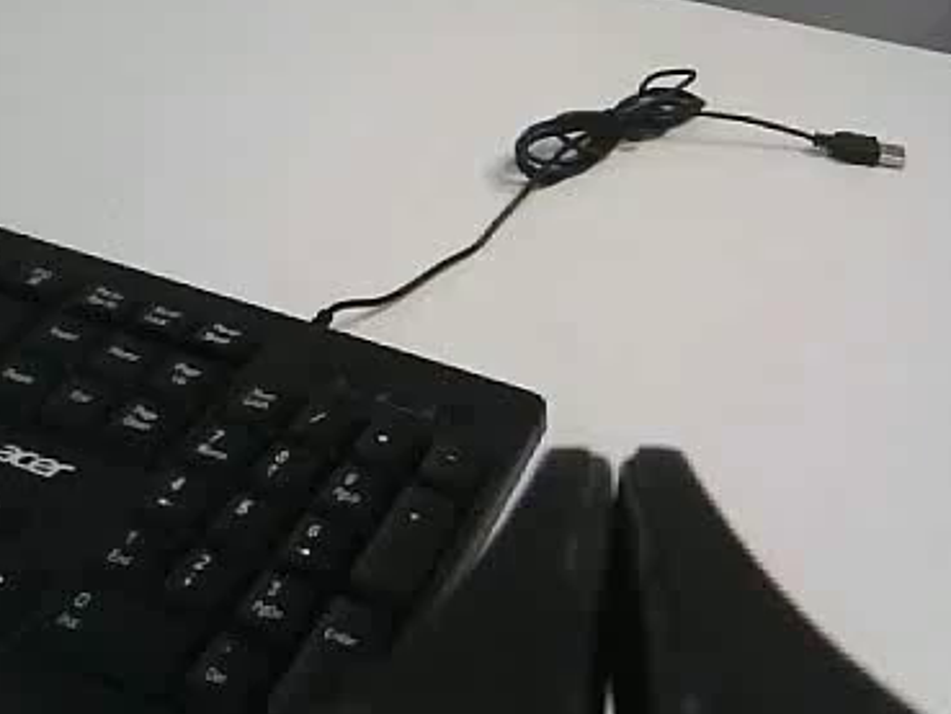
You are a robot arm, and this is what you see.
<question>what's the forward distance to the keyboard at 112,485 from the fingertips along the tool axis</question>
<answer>17.6 cm</answer>
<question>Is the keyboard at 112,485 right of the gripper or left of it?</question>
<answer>left</answer>
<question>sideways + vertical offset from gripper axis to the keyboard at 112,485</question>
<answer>11.9 cm to the left, then 9.1 cm down</answer>
